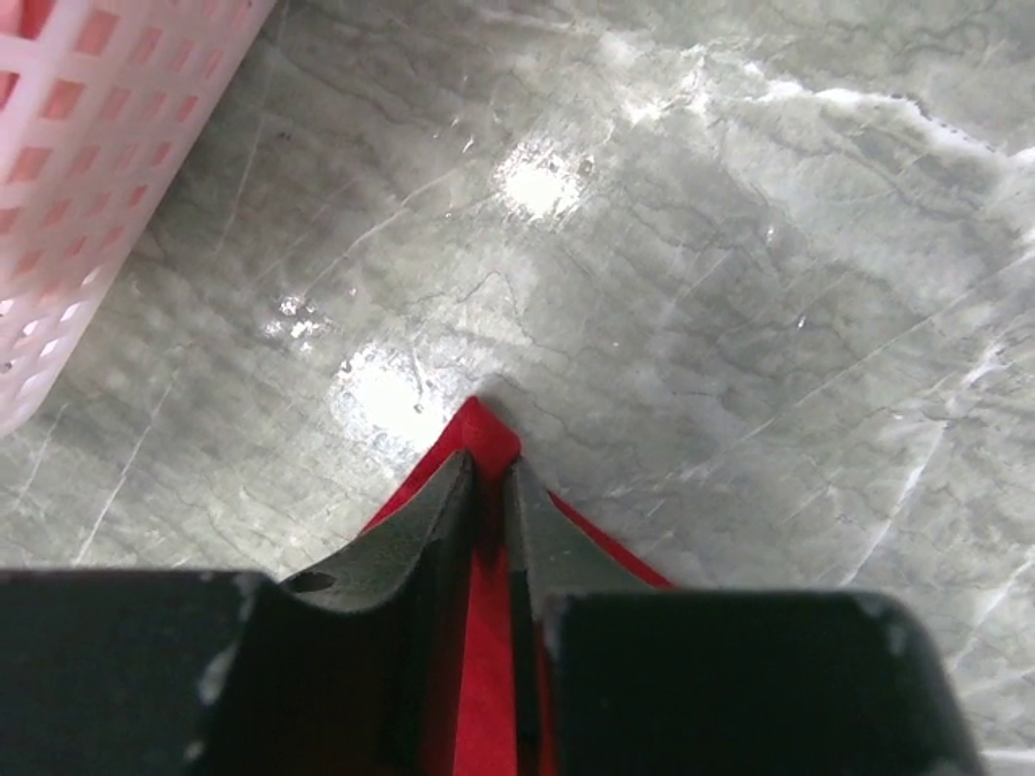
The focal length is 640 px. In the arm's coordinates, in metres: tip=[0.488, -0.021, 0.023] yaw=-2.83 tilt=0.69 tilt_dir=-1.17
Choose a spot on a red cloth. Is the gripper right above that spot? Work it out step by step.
Red cloth: at (487, 742)
Where the gripper would land: (492, 460)
Error right in the picture ≈ 0.000 m
Error up in the picture ≈ -0.076 m
Picture right, in the arm's axes = (cos(yaw), sin(yaw)) = (cos(-2.83), sin(-2.83)) = (-0.952, -0.307)
Picture up, in the arm's axes = (-sin(yaw), cos(yaw)) = (0.307, -0.952)
Move = error right × picture right + error up × picture up = 0.000 × (-0.952, -0.307) + (-0.076) × (0.307, -0.952) = (-0.023, 0.072) m
New position = tip + move = (0.488, -0.021) + (-0.023, 0.072) = (0.465, 0.051) m
Length of the move = √((-0.023)² + 0.072²) = 0.076 m
Lined up (within 0.02 m)? 0.076 ≥ 0.02, so no
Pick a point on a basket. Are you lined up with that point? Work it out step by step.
Basket: at (114, 84)
Where the gripper would land: (492, 460)
Error right in the picture ≈ -0.052 m
Error up in the picture ≈ 0.073 m
Picture right, in the arm's axes = (cos(yaw), sin(yaw)) = (cos(-2.83), sin(-2.83)) = (-0.952, -0.307)
Picture up, in the arm's axes = (-sin(yaw), cos(yaw)) = (0.307, -0.952)
Move = error right × picture right + error up × picture up = -0.052 × (-0.952, -0.307) + 0.073 × (0.307, -0.952) = (0.072, -0.054) m
New position = tip + move = (0.488, -0.021) + (0.072, -0.054) = (0.560, -0.075) m
Length of the move = √(0.072² + (-0.054)²) = 0.090 m
Lined up (within 0.02 m)? 0.090 ≥ 0.02, so no
